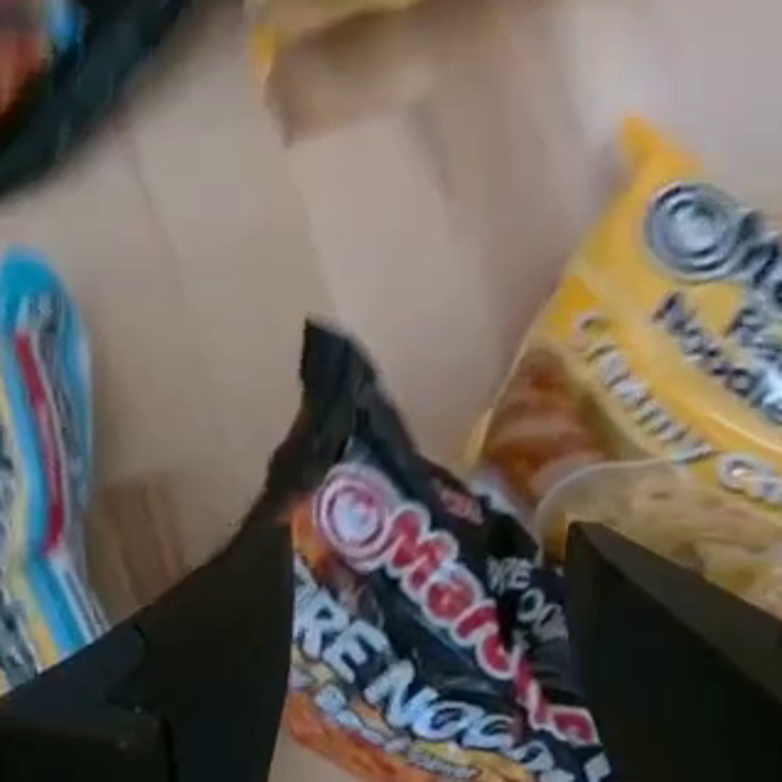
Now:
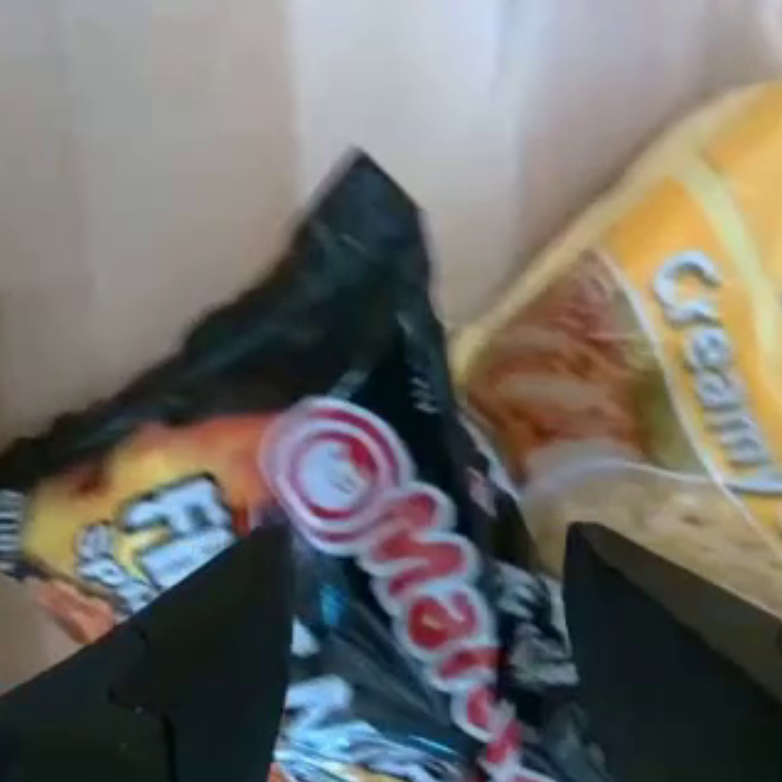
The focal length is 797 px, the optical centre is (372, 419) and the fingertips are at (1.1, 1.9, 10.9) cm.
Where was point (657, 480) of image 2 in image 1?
[623, 471]
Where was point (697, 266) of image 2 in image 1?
[593, 319]
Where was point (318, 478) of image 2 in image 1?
[347, 522]
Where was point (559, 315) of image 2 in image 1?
[522, 379]
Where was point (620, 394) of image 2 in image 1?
[574, 417]
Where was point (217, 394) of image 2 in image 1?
[286, 493]
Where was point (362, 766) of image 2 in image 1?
[456, 742]
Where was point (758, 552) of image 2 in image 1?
[717, 506]
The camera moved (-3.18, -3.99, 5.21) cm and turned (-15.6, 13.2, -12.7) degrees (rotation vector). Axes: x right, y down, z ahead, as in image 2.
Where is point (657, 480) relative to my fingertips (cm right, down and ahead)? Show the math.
Match in image 1: (623, 471)
Lens distortion: small
Corrected for the turn = (623, 471) rotated by (15.6, -13.2, 12.7) degrees = (441, 288)
Parallax in x = 441 − 657 = -216 px
Pixels from centre = 441 − 372 = 69 px
Depth = (focal length × move right − pixels from centre × move ahead) / parallax = (797 × (-3.18) − 69 × 5.21) / (-216) = (-2534.46 − 359.49) / (-216) = -2893.95 / (-216) = 13.4 cm
Right of the camera = (x − centre x) × depth / focal length = (657 − 372) × 13.4 / 797 = 4.8 cm
Down from the camera = (y − centre y) × depth / focal length = (480 − 419) × 13.4 / 797 = 1.0 cm
From the fingertips = (right, down, depth) − fingertips = (4.8, 1.0, 13.4) − (1.1, 1.9, 10.9) = (3.7, -0.9, 2.5) cm
Between the fingers? no
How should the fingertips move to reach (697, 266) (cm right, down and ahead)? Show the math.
Match in image 1: (593, 319)
Lens distortion: small
Corrected for the turn = (593, 319) rotated by (15.6, -13.2, 12.7) degrees = (454, 129)
Parallax in x = 454 − 697 = -243 px
Pixels from centre = 454 − 372 = 82 px
Depth = (focal length × move right − pixels from centre × move ahead) / parallax = (797 × (-3.18) − 82 × 5.21) / (-243) = (-2534.46 − 427.22) / (-243) = -2961.68 / (-243) = 12.2 cm
Right of the camera = (x − centre x) × depth / focal length = (697 − 372) × 12.2 / 797 = 5.0 cm
Down from the camera = (y − centre y) × depth / focal length = (266 − 419) × 12.2 / 797 = -2.3 cm
From the fingertips = (right, down, depth) − fingertips = (5.0, -2.3, 12.2) − (1.1, 1.9, 10.9) = (3.9, -4.2, 1.3) cm
Between the fingers? no
